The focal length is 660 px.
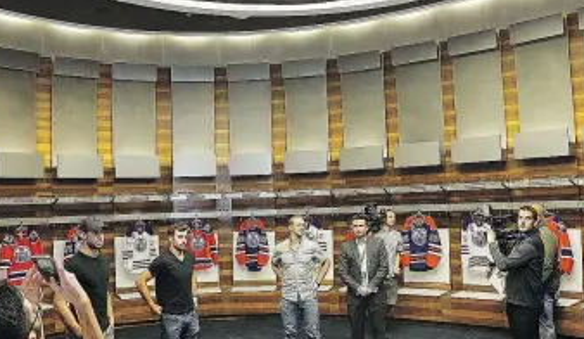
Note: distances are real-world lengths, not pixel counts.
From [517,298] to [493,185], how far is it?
364 cm

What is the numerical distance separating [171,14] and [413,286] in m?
5.05

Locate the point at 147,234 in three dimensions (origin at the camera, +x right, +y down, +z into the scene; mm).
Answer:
(-2150, 949, 9821)

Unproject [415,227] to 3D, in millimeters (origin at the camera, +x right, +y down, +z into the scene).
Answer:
(1705, 787, 9373)

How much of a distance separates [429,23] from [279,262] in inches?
188

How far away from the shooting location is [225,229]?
10.3m

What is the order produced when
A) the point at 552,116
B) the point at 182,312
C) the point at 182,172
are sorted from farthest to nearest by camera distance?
the point at 182,172 → the point at 552,116 → the point at 182,312

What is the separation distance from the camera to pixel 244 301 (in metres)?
10.0

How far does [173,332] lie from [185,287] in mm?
360

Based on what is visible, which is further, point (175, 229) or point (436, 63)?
point (436, 63)

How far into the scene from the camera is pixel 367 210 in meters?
7.56

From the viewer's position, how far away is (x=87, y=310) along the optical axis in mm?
2043

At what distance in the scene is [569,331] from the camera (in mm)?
7905

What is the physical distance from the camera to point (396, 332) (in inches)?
332

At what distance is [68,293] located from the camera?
82.7 inches

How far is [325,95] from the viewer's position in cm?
1030

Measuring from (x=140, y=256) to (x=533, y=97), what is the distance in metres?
5.84

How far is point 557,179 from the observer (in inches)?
321

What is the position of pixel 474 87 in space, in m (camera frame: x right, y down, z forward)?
(2.49, -1.14, 9.12)

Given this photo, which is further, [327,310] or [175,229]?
[327,310]

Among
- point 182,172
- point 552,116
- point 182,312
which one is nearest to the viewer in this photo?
point 182,312

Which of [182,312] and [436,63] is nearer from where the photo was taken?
[182,312]

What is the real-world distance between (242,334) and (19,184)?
3.67 meters
